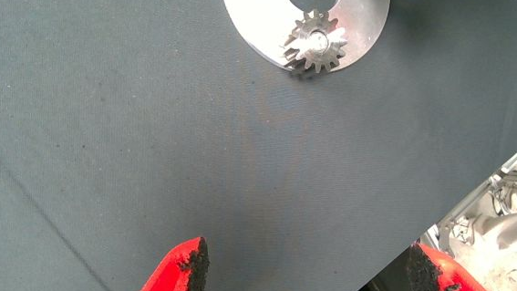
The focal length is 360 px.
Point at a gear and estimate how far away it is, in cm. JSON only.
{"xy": [315, 41], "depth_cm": 24.5}
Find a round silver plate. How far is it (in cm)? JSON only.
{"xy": [261, 9], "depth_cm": 25.1}
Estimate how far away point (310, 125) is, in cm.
27.6
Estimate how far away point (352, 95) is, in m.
0.29
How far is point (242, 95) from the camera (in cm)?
25.7
